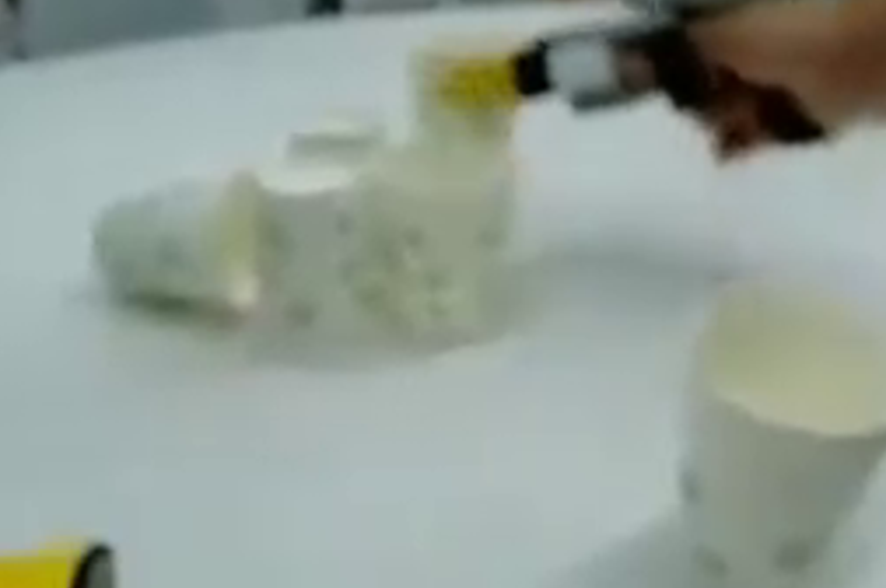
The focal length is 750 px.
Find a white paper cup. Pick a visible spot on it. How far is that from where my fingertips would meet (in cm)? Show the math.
Where the fingertips would meet: at (490, 522), depth ≈ 12.4 cm
White paper cup: at (443, 204), depth ≈ 32.4 cm
Ahead = object depth - fingertip depth = 32.4 - 12.4 = 20.0 cm
Right of the fingertips ≈ -2.4 cm
Down from the fingertips ≈ -6.3 cm
Total distance = √(ahead² + right² + down²) = √(20.0² + (-2.4)² + (-6.3)²) = 21.1 cm
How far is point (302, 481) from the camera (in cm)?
27.2
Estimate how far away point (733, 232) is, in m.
0.500
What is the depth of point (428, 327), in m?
0.352
